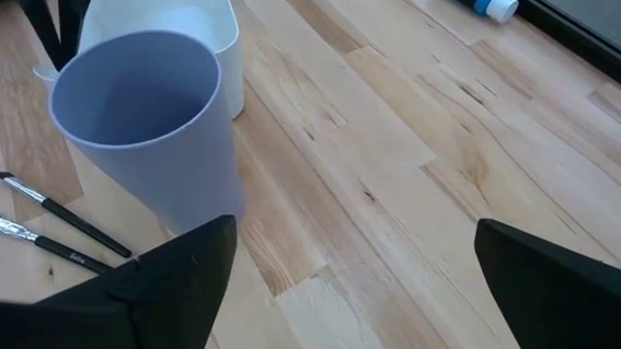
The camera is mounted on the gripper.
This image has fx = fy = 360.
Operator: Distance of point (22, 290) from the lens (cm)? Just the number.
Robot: 24.3
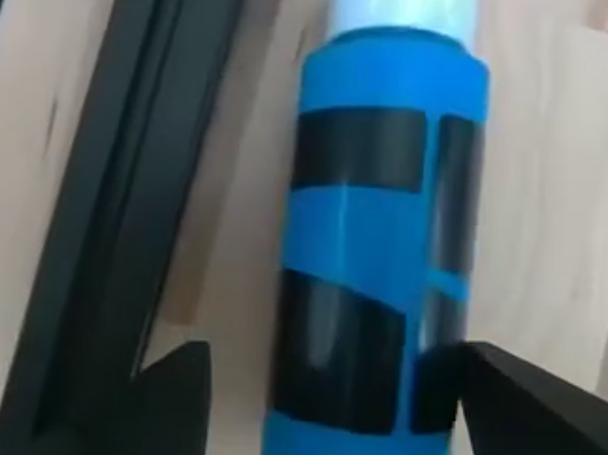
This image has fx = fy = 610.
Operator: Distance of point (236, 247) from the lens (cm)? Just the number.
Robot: 12.2
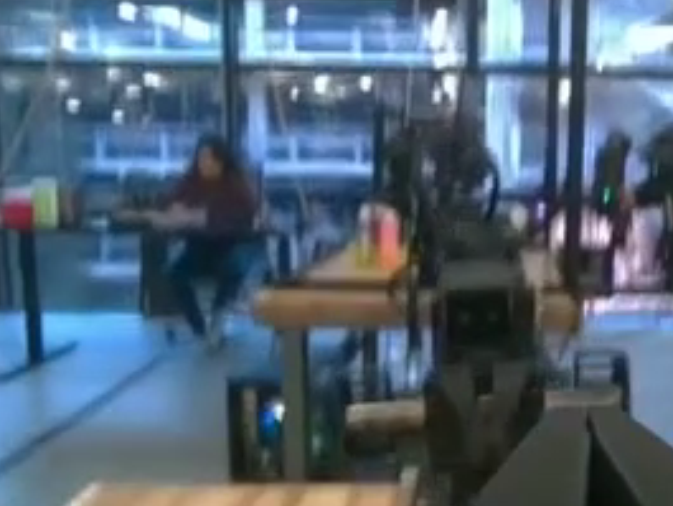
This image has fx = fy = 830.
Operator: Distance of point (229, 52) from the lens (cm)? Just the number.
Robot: 456.3
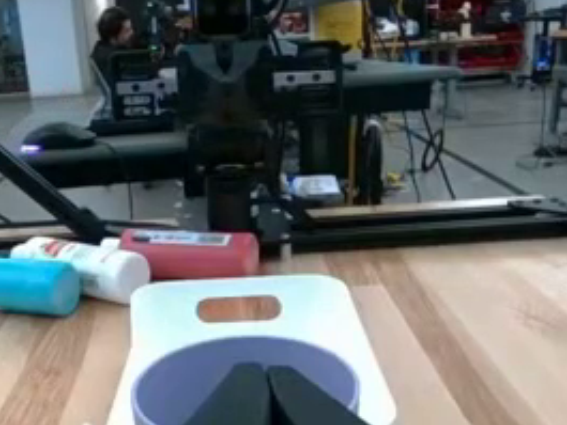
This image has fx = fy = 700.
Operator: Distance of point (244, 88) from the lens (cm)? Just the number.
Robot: 51.8
